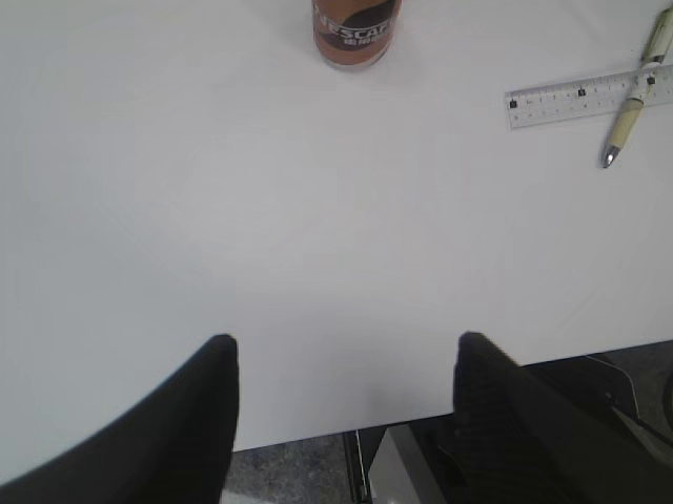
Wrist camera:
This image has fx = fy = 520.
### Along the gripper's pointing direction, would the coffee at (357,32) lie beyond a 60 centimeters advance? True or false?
false

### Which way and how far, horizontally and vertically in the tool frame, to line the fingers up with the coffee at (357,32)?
right by 0.8 centimeters, up by 7.5 centimeters

